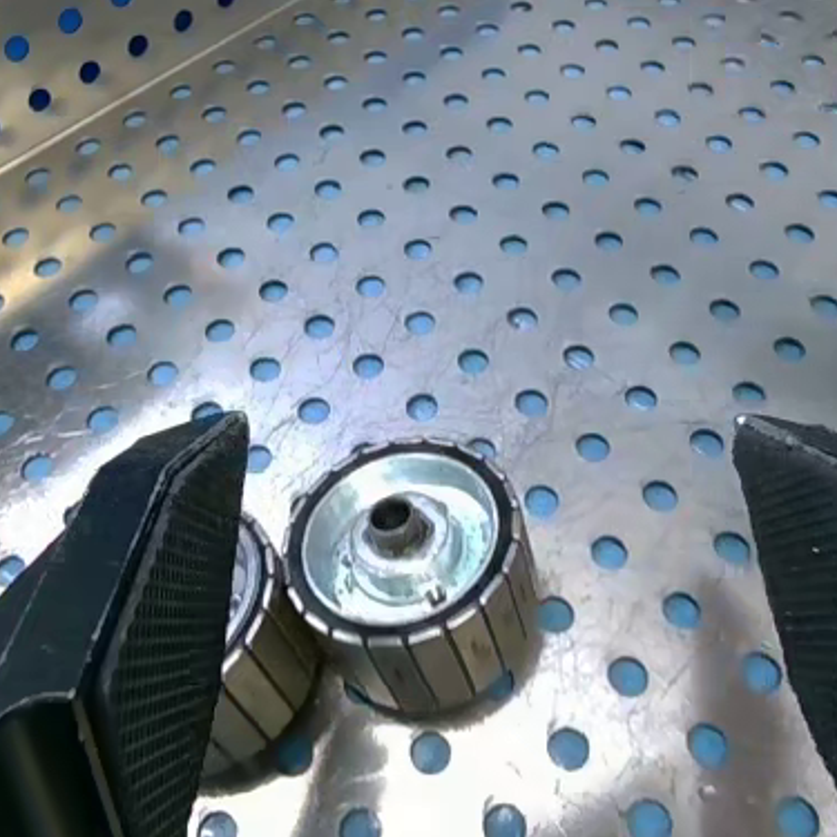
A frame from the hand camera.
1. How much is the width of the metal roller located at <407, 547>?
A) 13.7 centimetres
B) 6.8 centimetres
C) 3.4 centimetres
C
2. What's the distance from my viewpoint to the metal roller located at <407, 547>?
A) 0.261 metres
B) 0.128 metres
B
